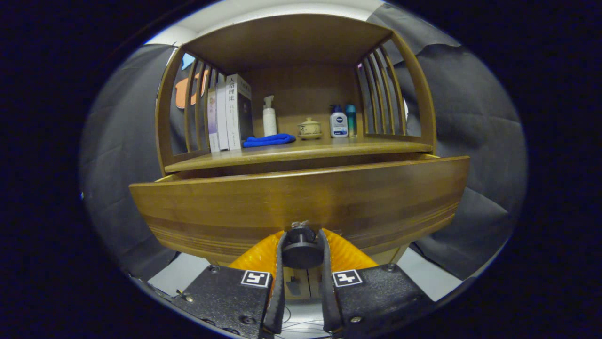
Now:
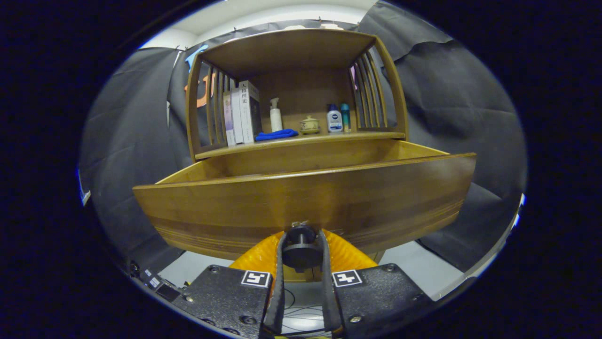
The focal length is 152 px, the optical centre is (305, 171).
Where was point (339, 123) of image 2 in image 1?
[344, 128]
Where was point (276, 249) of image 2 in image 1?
on the gripper
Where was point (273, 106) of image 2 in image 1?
[267, 105]
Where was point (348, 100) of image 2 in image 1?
[355, 101]
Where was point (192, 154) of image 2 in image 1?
[162, 166]
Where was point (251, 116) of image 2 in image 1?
[238, 117]
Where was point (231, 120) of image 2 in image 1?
[215, 122]
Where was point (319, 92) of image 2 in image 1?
[322, 91]
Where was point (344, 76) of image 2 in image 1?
[352, 73]
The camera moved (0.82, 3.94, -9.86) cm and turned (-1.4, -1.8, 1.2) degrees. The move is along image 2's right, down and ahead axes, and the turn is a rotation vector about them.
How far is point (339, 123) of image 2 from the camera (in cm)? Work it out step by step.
Match in image 1: (344, 128)
Lens distortion: too large to triangulate
Depth ≈ 58.5 cm
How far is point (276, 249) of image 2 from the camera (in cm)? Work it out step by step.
Match in image 1: it moves with the camera, so can't triangulate
Depth ≈ 10.6 cm
